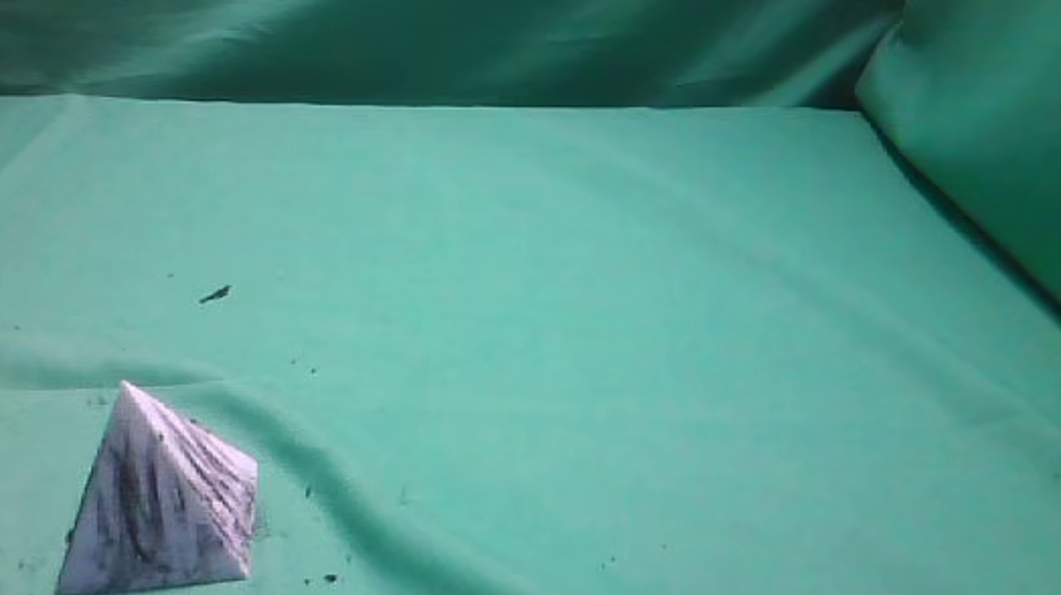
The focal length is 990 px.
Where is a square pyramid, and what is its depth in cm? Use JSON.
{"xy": [160, 500], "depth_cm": 31.6}
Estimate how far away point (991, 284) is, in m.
0.475
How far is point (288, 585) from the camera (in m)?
0.320
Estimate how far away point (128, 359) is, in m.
0.425
